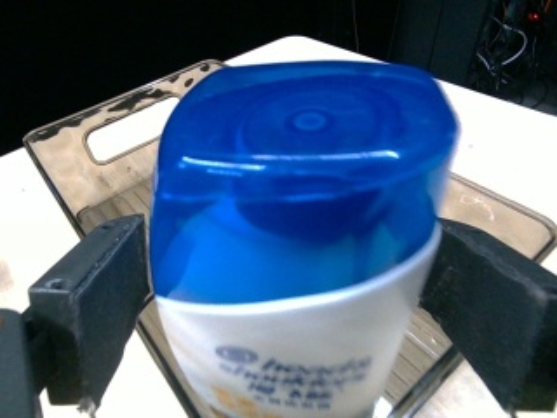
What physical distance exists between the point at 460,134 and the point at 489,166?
4.3 centimetres

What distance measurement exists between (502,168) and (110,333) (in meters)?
0.312

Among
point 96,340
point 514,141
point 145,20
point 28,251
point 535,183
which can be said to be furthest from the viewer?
point 145,20

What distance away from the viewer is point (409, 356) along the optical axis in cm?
19.9

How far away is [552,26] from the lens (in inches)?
56.88

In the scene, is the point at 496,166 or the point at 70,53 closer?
the point at 496,166

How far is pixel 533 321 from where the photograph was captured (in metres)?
0.067

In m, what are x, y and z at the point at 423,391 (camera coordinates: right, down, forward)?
(0.062, 0.078, 0.167)

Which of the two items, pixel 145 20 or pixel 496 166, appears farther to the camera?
pixel 145 20

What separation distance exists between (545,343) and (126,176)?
296mm

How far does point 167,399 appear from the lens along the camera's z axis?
0.191 meters

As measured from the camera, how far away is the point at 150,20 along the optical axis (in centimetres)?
75.4

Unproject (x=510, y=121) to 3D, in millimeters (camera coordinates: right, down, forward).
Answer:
(201, -77, 346)

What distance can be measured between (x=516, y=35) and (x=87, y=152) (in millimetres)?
1608

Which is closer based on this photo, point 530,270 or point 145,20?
point 530,270

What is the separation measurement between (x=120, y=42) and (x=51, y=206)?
56.4 centimetres

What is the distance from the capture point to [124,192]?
0.994 ft

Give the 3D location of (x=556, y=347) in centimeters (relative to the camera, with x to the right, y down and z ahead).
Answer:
(4.6, 2.3, 6.7)

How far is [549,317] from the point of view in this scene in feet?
0.215

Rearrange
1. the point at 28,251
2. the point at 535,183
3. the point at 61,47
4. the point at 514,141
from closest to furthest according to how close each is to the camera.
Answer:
the point at 28,251
the point at 535,183
the point at 514,141
the point at 61,47

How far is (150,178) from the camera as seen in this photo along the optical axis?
31.4 centimetres

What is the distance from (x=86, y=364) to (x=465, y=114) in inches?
14.72

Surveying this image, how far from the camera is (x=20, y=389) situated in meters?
0.046
